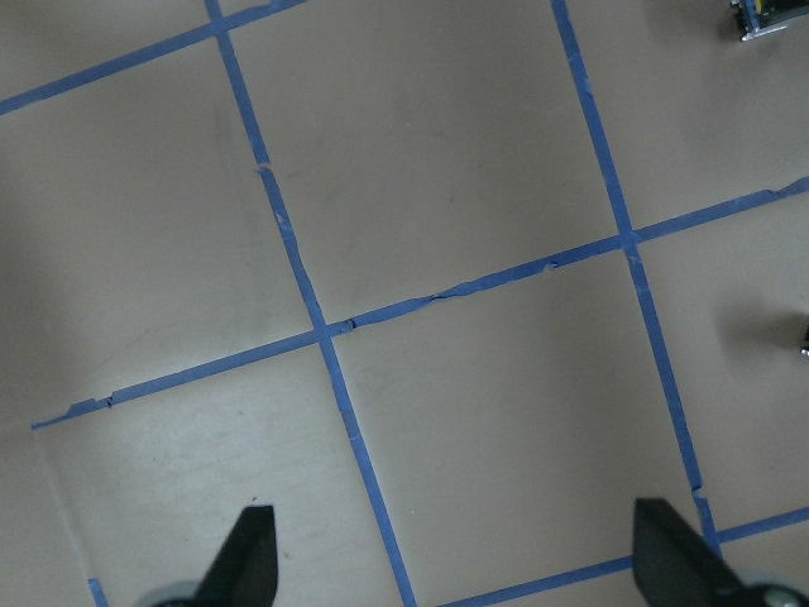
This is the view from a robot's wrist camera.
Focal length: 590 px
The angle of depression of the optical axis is 83 deg.
